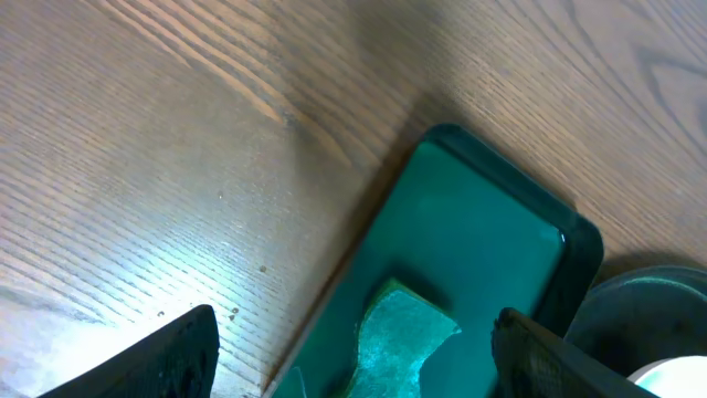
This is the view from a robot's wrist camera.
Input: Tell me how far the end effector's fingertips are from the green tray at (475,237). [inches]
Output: 9.4in
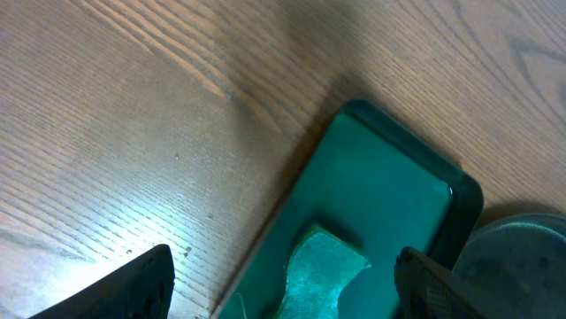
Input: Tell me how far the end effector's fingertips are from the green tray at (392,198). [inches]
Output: 9.8in
